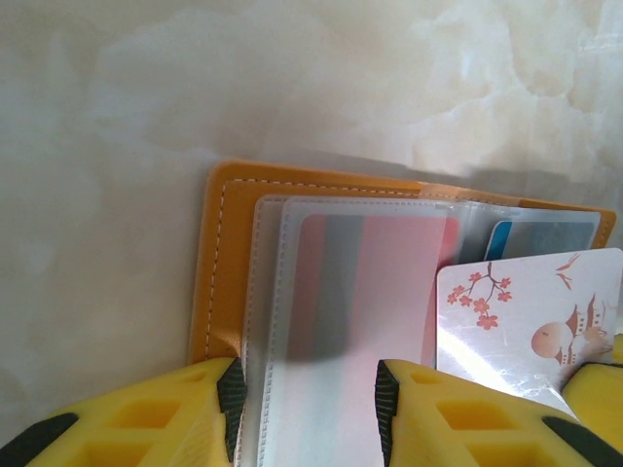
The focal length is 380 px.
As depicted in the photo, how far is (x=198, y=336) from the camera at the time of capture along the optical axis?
8.5 cm

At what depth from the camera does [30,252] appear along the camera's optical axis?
6.8 cm

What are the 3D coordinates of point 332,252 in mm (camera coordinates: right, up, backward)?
(6, -4, -91)

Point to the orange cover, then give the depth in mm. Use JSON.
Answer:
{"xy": [229, 253], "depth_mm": 82}

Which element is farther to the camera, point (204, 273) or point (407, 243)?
point (407, 243)

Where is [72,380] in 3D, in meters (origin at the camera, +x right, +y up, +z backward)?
(-0.048, -0.030, -0.078)

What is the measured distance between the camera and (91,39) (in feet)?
0.209

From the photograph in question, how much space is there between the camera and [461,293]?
11.1cm

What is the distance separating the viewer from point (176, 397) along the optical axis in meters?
0.070

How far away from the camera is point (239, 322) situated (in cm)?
8.7

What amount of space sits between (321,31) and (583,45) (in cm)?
10.6

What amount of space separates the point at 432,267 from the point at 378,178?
0.032 m

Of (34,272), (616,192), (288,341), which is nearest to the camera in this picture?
(34,272)

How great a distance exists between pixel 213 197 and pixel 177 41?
30 millimetres

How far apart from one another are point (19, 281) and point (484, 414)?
8.7cm

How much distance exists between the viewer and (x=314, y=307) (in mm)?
93

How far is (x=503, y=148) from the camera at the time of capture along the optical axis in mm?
125

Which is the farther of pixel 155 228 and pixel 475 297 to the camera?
pixel 475 297
